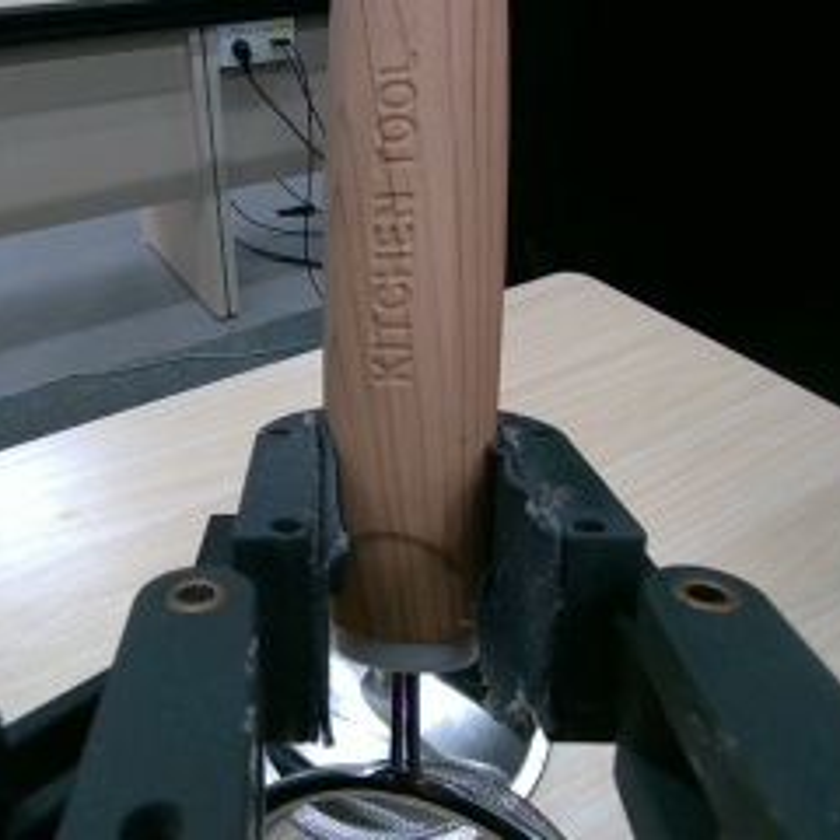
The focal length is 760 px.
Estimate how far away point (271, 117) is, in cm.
183.1
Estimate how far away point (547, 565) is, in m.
0.078
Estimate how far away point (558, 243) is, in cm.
171.0
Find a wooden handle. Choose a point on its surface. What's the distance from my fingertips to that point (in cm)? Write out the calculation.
Where the fingertips would meet: pixel (412, 463), depth: about 11.2 cm
Wooden handle: pixel (418, 50), depth: about 9.0 cm
Forward = object depth - fingertip depth = 9.0 - 11.2 = -2.2 cm
Right of the fingertips: about -0.1 cm
Down from the fingertips: about -5.0 cm
Straight-line distance = sqrt(forward^2 + right^2 + down^2) = sqrt((-2.2)^2 + (-0.1)^2 + (-5.0)^2) = 5.5 cm
